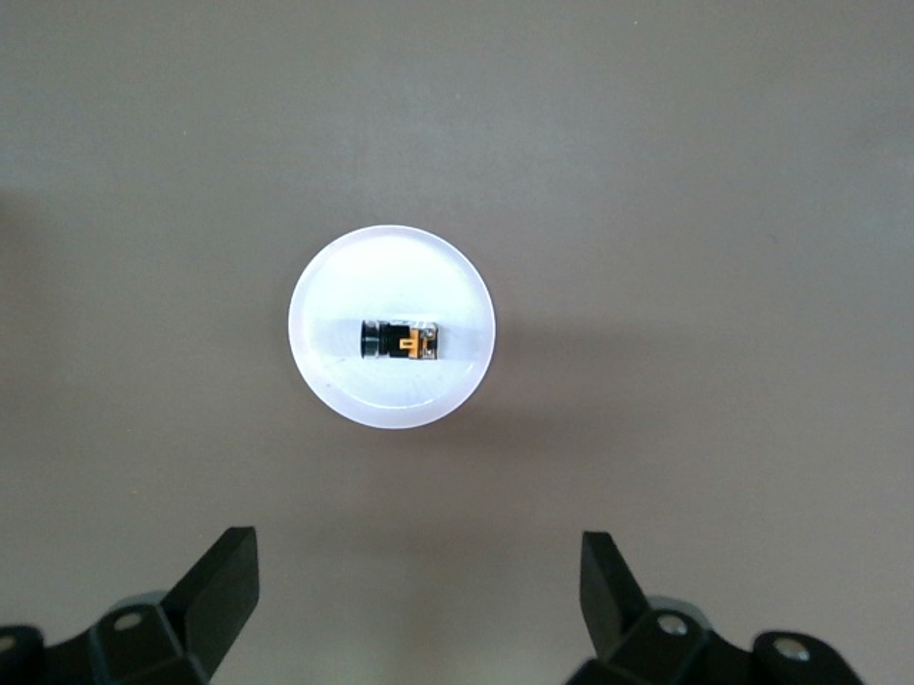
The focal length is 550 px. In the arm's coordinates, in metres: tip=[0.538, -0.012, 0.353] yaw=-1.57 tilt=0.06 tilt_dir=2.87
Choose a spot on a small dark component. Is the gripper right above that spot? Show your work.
Small dark component: pixel (386, 338)
Going straight down, the gripper lands at: (450, 343)
Offset right in the image: about -0.055 m
Offset up in the image: about 0.010 m
Image right, in the arm's axes = (cos(yaw), sin(yaw)) = (cos(-1.57), sin(-1.57)) = (0.001, -1.000)
Image up, in the arm's axes = (-sin(yaw), cos(yaw)) = (1.000, 0.001)
Move = offset right * image right + offset up * image up = -0.055 * (0.001, -1.000) + 0.010 * (1.000, 0.001) = (0.010, 0.055) m
New position = tip + move = (0.538, -0.012) + (0.010, 0.055) = (0.548, 0.043) m
Distance to move = sqrt(0.010^2 + 0.055^2) = 0.056 m
Lined up (within 0.02 m)? 0.056 >= 0.02, so no
